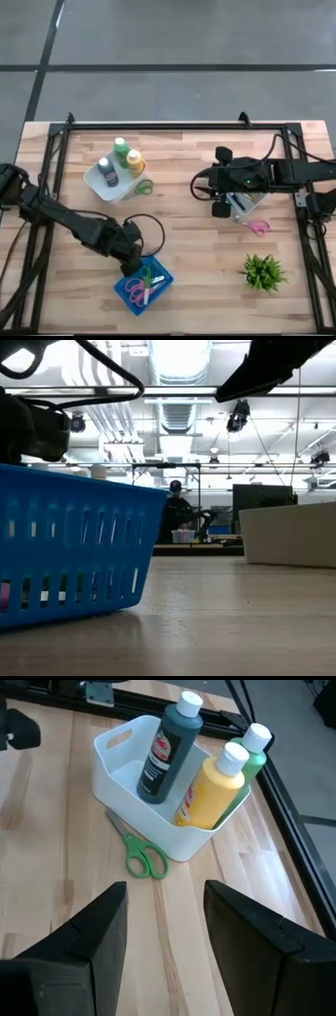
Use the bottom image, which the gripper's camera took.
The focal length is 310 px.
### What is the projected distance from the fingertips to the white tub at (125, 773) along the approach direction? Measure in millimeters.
roughly 395 millimeters

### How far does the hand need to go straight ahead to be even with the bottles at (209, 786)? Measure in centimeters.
roughly 22.1 centimeters

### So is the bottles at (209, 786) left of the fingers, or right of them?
right

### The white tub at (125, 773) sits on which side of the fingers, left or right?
left

